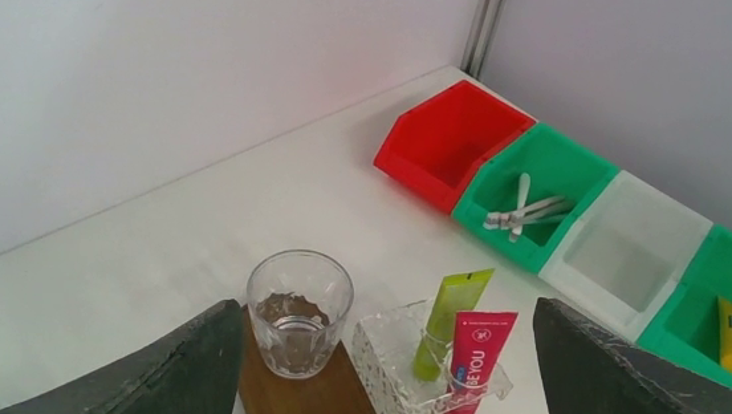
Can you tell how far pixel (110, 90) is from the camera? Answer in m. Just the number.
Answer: 0.558
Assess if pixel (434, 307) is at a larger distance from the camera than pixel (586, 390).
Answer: Yes
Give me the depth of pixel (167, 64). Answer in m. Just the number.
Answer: 0.585
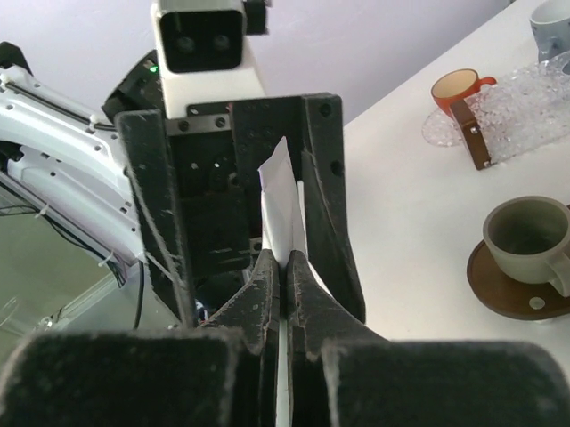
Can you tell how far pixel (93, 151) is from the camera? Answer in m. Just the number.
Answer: 0.348
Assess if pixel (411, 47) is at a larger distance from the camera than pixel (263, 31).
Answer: Yes
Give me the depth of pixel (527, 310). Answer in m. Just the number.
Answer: 0.321
